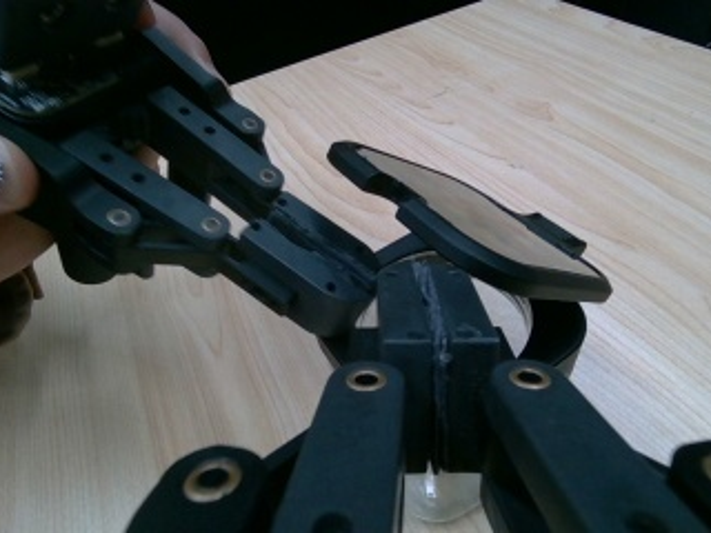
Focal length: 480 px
Please report the distance between the lens and the surface at (605, 63).
Answer:
42.4 centimetres
the depth at the surface at (134, 223)?
Answer:
13.1 centimetres
Which one is closer to the lens, the surface at (392, 147) or the surface at (109, 205), in this image?
Answer:
The surface at (109, 205)
What's the range from the camera to the surface at (87, 458)?
Answer:
23.3 centimetres
In terms of distance from the camera, by what margin does the surface at (603, 123) exceed the surface at (72, 352)?
Answer:
8.0 centimetres
